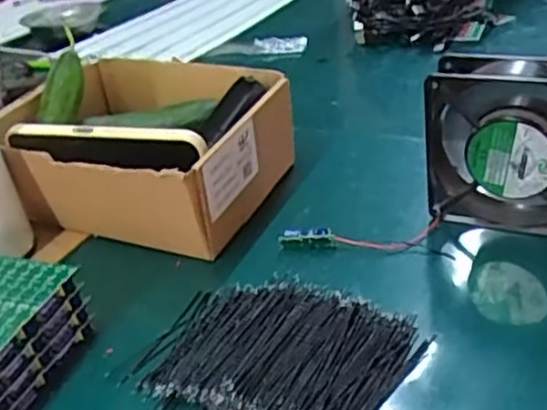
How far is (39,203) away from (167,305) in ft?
0.522

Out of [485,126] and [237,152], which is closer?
[485,126]

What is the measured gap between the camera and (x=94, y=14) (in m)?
1.051

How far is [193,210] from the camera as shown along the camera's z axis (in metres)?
0.496

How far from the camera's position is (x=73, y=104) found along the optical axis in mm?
600

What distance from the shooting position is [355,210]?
0.556 metres

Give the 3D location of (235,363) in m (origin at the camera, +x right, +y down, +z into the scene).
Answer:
(-0.022, 0.094, 0.407)

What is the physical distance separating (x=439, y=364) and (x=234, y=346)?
12.2 centimetres

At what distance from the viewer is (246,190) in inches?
21.78

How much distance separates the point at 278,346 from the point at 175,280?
0.427 ft

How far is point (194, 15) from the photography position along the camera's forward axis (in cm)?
111.3

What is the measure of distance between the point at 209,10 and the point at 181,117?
568 millimetres

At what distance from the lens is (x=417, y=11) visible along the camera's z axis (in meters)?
0.819

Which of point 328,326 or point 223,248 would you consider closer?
point 328,326

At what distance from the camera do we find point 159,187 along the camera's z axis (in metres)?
0.490

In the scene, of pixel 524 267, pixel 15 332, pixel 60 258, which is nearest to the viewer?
pixel 15 332

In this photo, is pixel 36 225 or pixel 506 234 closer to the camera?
pixel 506 234

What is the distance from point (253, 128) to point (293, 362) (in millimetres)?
204

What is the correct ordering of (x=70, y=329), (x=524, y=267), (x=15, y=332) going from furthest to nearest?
(x=524, y=267), (x=70, y=329), (x=15, y=332)

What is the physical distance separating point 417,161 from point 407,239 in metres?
0.115

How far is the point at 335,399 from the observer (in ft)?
1.269

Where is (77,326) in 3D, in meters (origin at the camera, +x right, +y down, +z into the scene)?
(-0.130, 0.081, 0.462)

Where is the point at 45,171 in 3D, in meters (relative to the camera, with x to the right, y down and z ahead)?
(-0.176, -0.026, 0.536)
